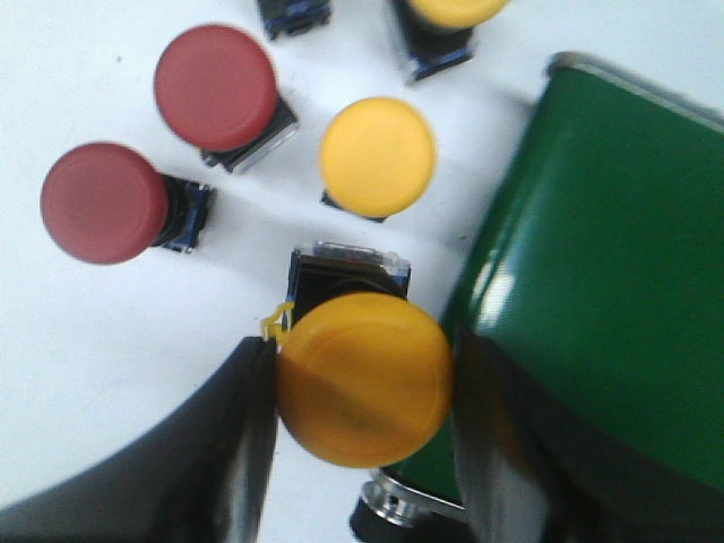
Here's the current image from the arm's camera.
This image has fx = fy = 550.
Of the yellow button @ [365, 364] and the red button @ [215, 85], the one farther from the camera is the red button.
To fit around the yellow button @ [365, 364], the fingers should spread 0.038 m.
